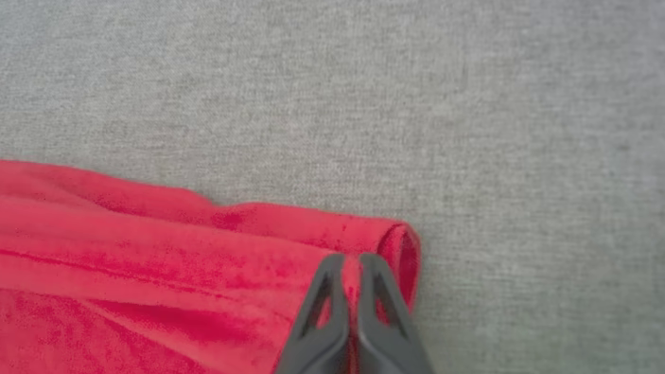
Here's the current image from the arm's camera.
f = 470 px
The garment at [26, 312] lies at a distance from point [597, 193] of about 20 cm.
Relative to the camera, the garment at [26, 312] sits at a depth of 17 cm.
Given point [21, 138] and point [358, 215], the farther one from the lens is point [21, 138].
Checking point [0, 121] against point [570, 8], the farther from the camera turns out to be point [0, 121].
Measured from the camera, point [597, 193] is 13 cm away.
The Euclidean distance from point [21, 138] to point [570, 8] measures 22 cm.
Measured from the camera, point [513, 214] is 13 cm away.
The estimated depth of point [337, 237] from the camera is 14 cm.
